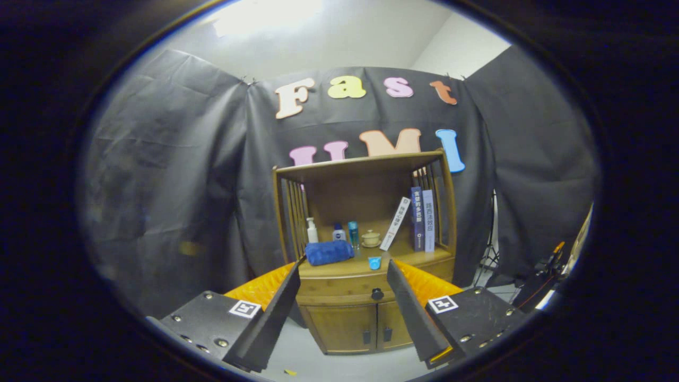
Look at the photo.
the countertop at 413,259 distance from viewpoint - 52.2 cm
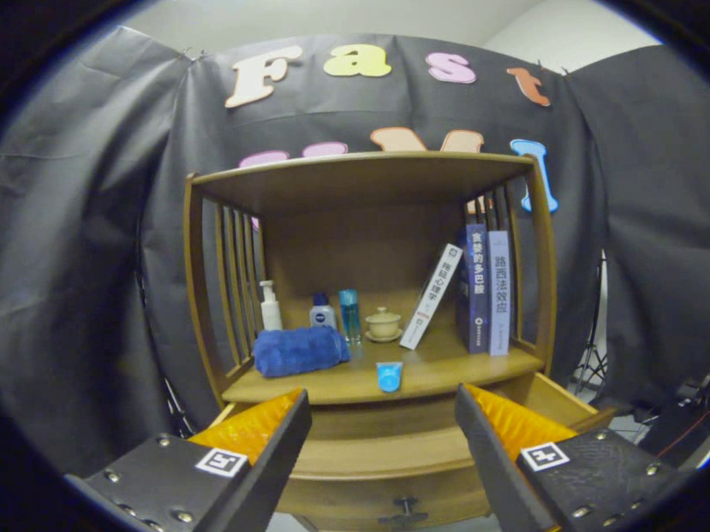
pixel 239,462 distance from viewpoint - 6.0 cm
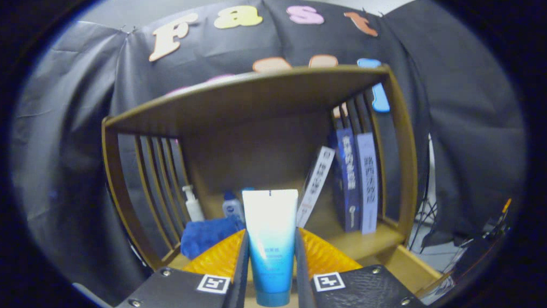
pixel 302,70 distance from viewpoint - 24.3 cm
